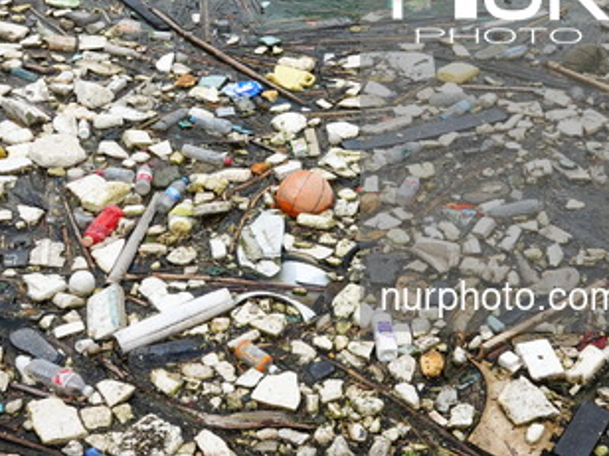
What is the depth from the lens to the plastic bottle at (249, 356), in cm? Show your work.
Edges: (235, 344), (269, 368)
Real size across the line of sight ≈ 17.5 cm
Size in the image = √((269 − 235)² + (368 − 344)²) = 42 px
Focal length ≈ 810 px
Distance from the camera = focal length × real size / size in the image = 810 × 17.5 / 42 = 337.5 cm
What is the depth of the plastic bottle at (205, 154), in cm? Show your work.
Edges: (180, 149), (231, 159)
Real size across the line of sight ≈ 30.2 cm
Size in the image = √((231 − 180)² + (159 − 149)²) = 52 px
Distance from the camera = focal length × real size / size in the image = 810 × 30.2 / 52 = 470.4 cm
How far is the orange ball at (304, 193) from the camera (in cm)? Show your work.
Edges: (274, 195), (334, 195)
Real size across the line of sight ≈ 31.9 cm
Size in the image = 334 − 274 = 60 px
Distance from the camera = focal length × real size / size in the image = 810 × 31.9 / 60 = 430.6 cm
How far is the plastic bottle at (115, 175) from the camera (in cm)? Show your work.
Edges: (97, 171), (134, 178)
Real size across the line of sight ≈ 20.5 cm
Size in the image = √((134 − 97)² + (178 − 171)²) = 38 px
Distance from the camera = focal length × real size / size in the image = 810 × 20.5 / 38 = 437.0 cm
